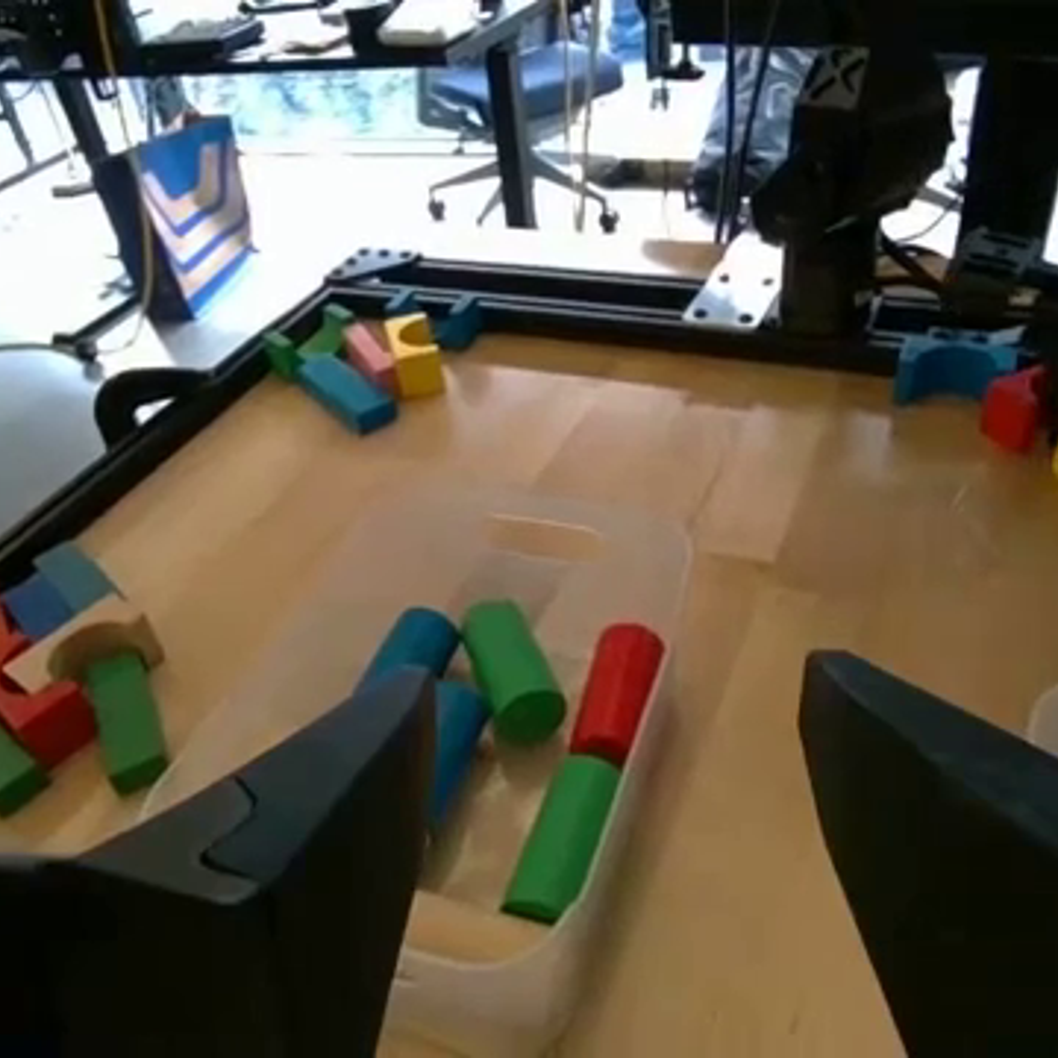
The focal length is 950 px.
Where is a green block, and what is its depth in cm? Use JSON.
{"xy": [574, 809], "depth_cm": 33.2}
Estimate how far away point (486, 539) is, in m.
0.509
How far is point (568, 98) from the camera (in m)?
2.569
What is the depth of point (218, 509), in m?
0.562
